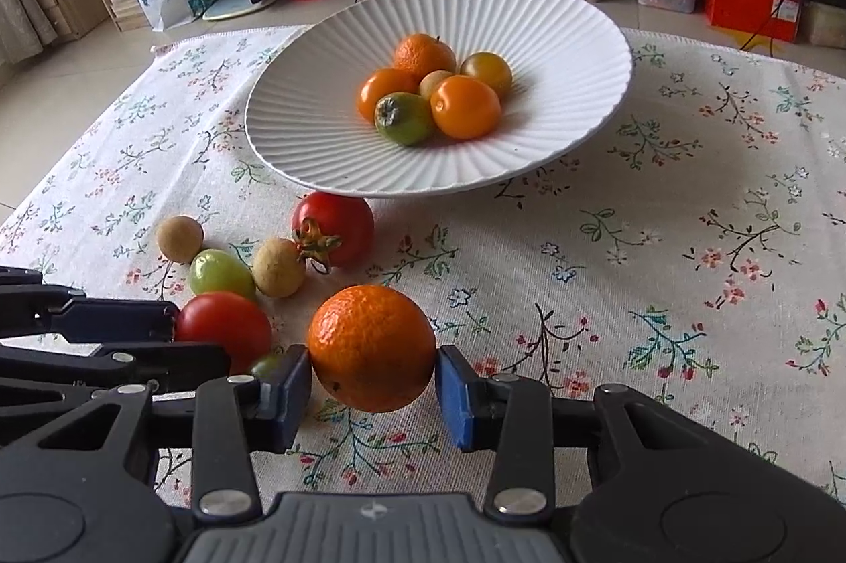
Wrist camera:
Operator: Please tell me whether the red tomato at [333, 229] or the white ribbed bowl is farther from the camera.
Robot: The white ribbed bowl.
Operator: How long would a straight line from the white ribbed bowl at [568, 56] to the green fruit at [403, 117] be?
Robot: 10.1 cm.
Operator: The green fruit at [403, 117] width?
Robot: 2.8 cm.
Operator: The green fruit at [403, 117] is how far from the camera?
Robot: 24.0 cm.
